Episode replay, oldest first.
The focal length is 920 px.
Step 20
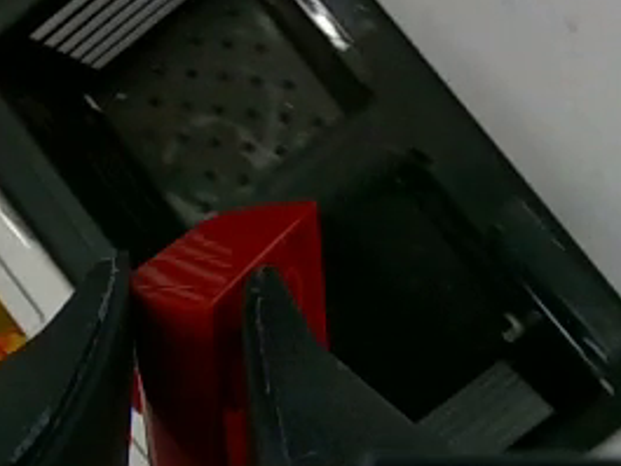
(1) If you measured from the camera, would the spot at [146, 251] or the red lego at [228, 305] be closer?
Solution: the red lego at [228, 305]
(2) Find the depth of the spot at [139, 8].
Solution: 29.4 cm
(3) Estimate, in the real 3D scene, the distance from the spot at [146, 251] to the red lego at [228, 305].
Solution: 13.6 cm
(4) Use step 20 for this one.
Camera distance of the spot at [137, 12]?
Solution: 29.7 cm
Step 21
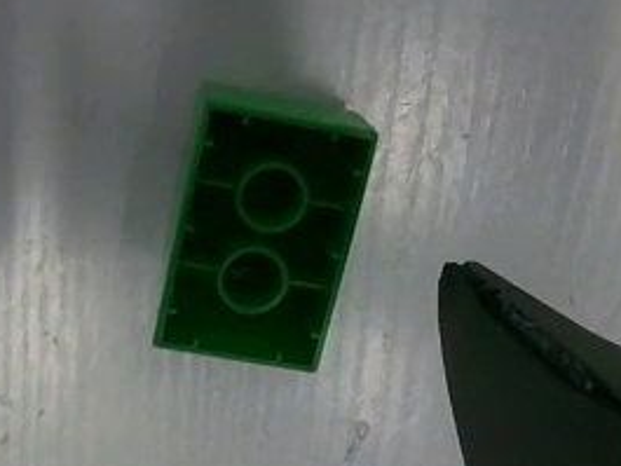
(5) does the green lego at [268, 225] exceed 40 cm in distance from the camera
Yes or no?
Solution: no
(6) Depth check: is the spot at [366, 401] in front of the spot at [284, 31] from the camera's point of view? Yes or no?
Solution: no
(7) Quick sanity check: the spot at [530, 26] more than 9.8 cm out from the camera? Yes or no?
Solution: yes
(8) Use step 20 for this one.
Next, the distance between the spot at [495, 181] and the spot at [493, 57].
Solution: 14.0 cm
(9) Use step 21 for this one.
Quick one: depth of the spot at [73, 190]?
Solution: 17.7 cm
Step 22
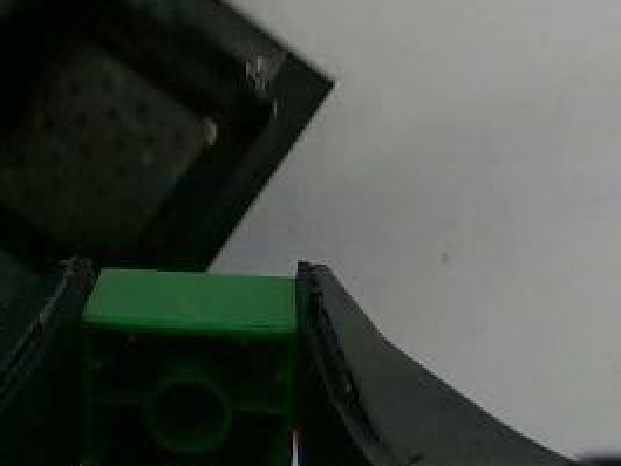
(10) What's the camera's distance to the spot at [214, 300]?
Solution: 13.0 cm
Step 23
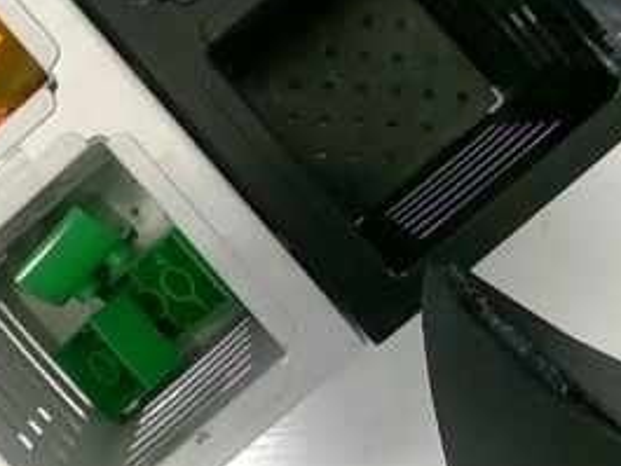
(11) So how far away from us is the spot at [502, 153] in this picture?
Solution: 27.2 cm
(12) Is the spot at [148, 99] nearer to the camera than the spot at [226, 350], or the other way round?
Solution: the spot at [148, 99]
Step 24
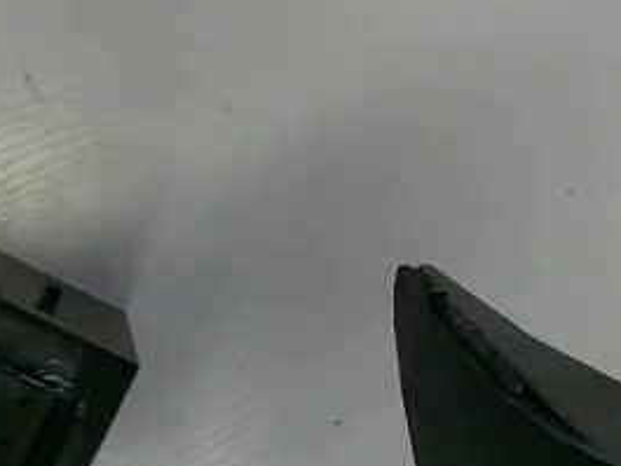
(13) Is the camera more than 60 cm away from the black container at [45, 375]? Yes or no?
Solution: no
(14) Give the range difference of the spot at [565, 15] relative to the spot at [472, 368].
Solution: 32.0 cm
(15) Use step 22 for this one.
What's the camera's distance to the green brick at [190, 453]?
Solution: 13.0 cm
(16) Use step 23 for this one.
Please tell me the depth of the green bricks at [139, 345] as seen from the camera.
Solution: 30.8 cm
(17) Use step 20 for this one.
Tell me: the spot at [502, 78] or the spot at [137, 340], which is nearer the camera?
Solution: the spot at [137, 340]
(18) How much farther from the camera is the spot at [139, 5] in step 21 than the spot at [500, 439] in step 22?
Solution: 8.5 cm
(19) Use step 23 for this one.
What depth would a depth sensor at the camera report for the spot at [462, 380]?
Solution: 13.2 cm
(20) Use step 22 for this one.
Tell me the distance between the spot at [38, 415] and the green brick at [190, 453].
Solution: 3.3 cm
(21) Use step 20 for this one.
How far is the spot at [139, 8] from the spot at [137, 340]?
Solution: 21.0 cm
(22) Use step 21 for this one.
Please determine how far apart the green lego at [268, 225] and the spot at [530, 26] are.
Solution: 6.6 cm
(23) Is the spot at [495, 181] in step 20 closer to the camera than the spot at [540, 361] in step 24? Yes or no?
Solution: no
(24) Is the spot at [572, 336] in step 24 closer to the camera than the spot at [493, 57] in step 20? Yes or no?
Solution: no
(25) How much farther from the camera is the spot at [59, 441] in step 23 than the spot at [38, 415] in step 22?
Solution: 17.1 cm
